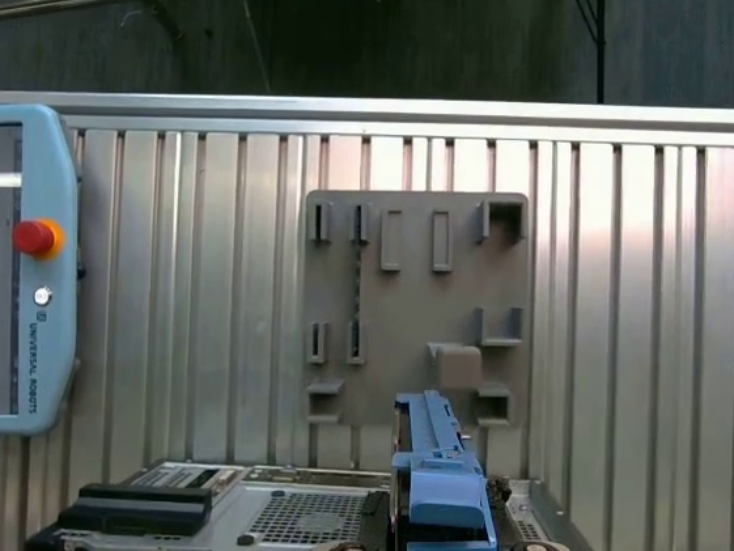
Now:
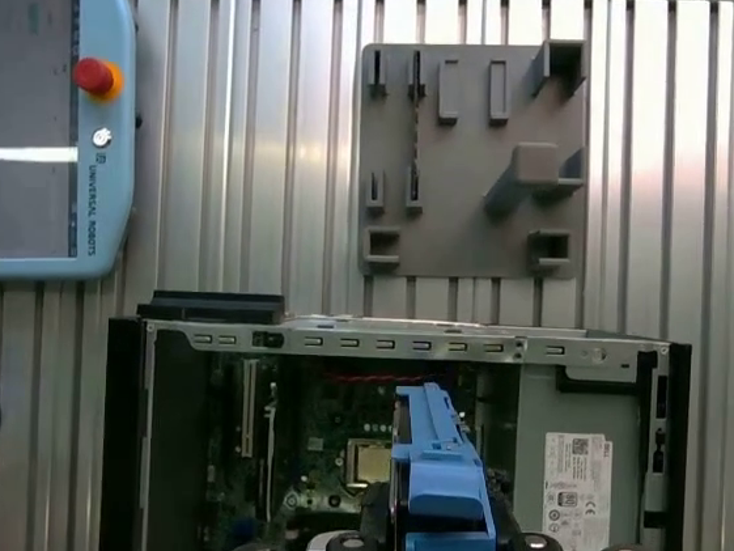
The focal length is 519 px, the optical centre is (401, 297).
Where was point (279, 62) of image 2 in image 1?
[224, 207]
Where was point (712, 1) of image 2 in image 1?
[657, 146]
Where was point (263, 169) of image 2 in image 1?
[209, 317]
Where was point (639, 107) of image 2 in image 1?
[585, 253]
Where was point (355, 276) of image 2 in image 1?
[300, 425]
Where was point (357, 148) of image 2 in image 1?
[302, 295]
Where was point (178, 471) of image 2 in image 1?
out of view
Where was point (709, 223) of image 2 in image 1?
[656, 369]
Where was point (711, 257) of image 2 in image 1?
[657, 404]
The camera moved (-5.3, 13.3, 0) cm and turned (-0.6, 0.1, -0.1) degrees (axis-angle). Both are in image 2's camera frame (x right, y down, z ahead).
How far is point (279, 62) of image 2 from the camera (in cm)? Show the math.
Same point in image 1: (224, 207)
Lens distortion: small
With the camera's turn undone = (224, 207) rotated by (0.6, -0.1, 0.1) degrees = (223, 201)
Shift in y = 201 - 62 = 139 px
Pixels from centre = 201 - 297 = -96 px
Depth = (focal length × move down - pixels from centre × move ahead) / shift = (519 × 13.3 - (-96) × 0) / 139 = (6902.7 - 0) / 139 = 6902.7 / 139 = 49.7 cm
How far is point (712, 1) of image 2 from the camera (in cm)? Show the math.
Same point in image 1: (657, 146)
Lens distortion: small
With the camera's turn undone = (657, 146) rotated by (0.6, -0.1, 0.1) degrees = (657, 141)
Shift in y = 141 - 1 = 140 px
Pixels from centre = 141 - 297 = -156 px
Depth = (focal length × move down - pixels from centre × move ahead) / shift = (519 × 13.3 - (-156) × 0) / 140 = (6902.7 - 0) / 140 = 6902.7 / 140 = 49.3 cm
